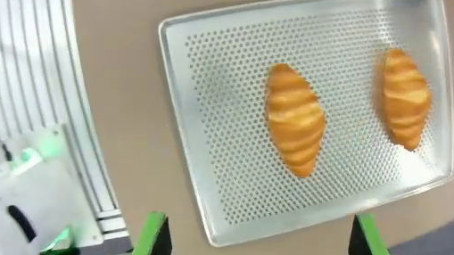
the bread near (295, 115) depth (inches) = 15
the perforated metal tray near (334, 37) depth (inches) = 16
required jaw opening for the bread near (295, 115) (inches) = 3
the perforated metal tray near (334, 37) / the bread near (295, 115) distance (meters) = 0.12
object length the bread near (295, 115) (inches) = 5
